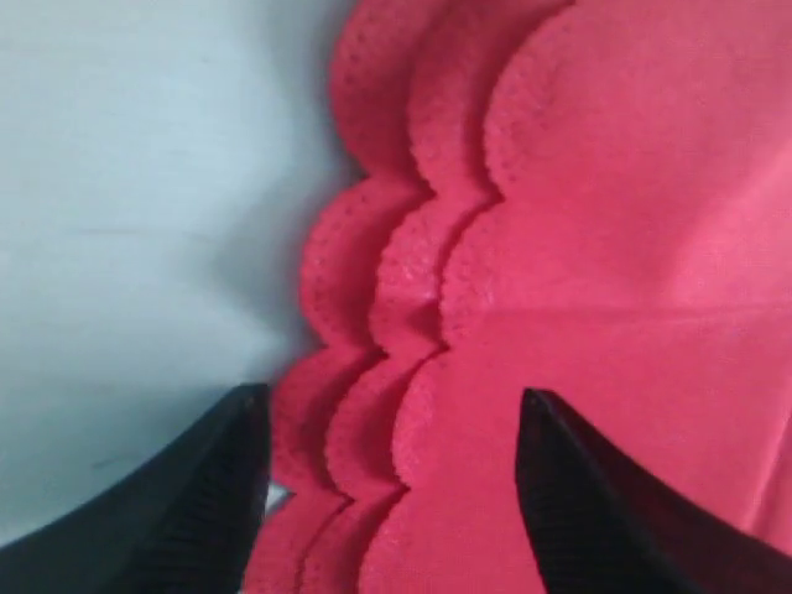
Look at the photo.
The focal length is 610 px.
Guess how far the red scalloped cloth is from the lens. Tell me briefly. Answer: Looks like 130 millimetres.
